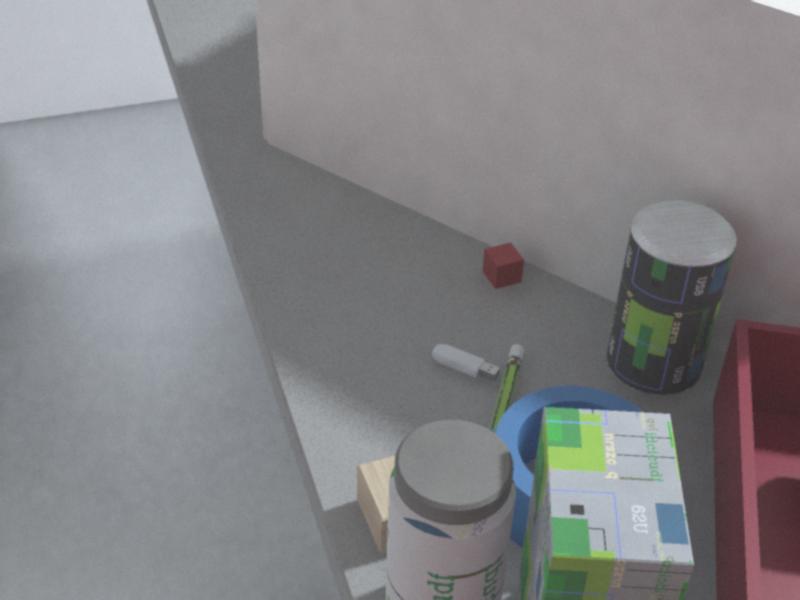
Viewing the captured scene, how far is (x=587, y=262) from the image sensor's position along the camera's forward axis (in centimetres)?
88.0

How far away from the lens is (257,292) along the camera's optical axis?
88.4 centimetres

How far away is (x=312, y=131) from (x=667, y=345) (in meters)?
0.365

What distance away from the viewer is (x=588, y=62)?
785 millimetres

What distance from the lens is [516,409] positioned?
0.734 meters

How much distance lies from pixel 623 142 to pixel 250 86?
424mm

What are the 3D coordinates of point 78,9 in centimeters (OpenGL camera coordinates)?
(-61.9, 55.9, -230.1)

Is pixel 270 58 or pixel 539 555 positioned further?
pixel 270 58

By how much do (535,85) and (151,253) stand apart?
1395mm

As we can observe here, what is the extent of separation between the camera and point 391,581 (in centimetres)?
63.5

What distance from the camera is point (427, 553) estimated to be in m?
0.592

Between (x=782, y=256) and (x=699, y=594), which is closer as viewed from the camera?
(x=699, y=594)

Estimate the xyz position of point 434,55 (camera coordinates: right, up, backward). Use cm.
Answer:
(2.5, 17.7, -86.3)

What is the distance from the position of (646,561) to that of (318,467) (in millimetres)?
287

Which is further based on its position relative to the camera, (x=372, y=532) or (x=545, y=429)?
(x=372, y=532)

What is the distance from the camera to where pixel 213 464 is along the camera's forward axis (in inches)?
68.80

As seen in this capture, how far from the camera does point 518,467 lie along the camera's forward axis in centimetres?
69.9
